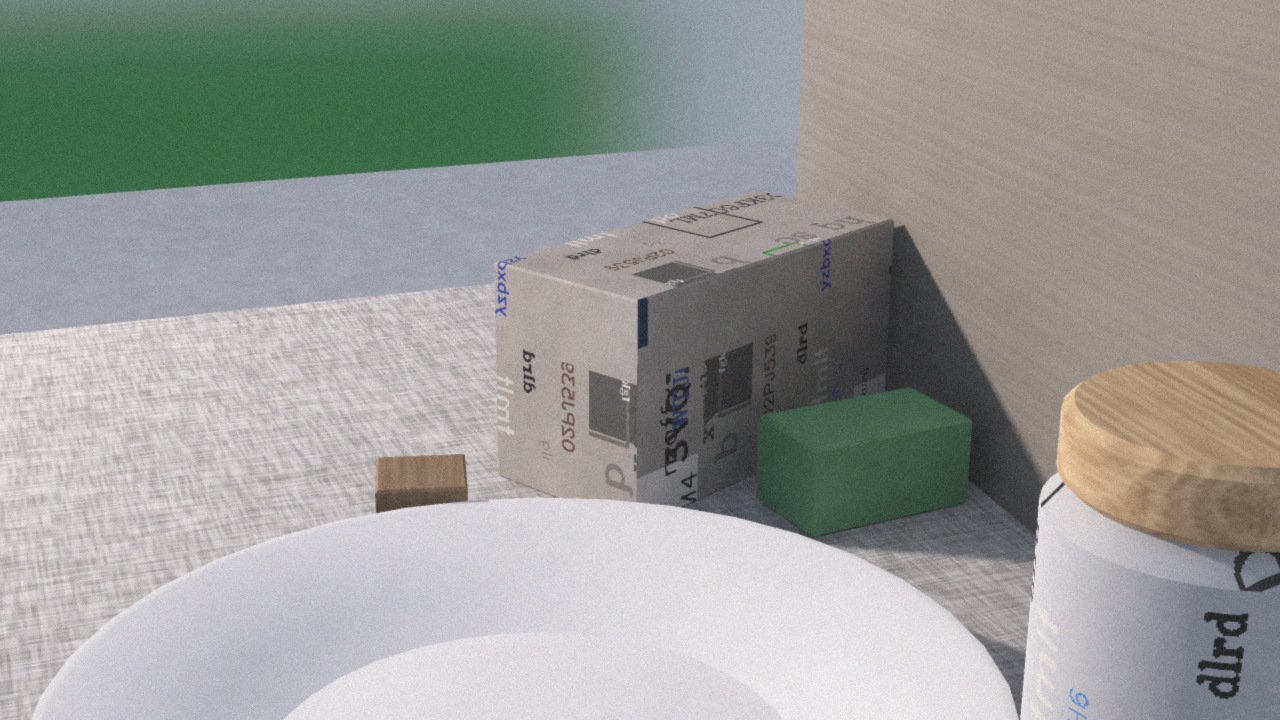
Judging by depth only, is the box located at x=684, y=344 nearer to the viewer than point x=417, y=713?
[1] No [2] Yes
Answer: 1
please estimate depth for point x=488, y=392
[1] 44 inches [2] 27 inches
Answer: 2
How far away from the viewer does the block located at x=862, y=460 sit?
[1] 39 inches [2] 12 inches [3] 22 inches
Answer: 3
